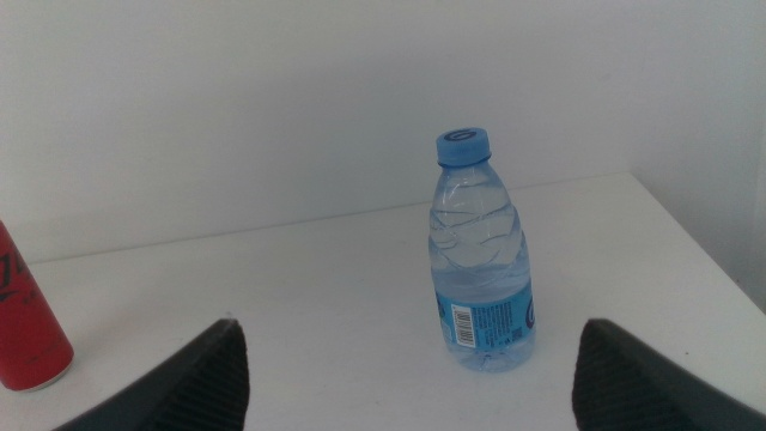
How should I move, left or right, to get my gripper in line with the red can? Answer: left
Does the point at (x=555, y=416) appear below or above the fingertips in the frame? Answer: Below.
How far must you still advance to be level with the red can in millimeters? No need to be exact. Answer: 281
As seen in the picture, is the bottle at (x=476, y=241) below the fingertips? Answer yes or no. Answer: No.
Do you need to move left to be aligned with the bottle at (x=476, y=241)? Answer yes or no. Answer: No.
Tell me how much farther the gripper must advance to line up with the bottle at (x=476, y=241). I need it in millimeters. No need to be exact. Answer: 204
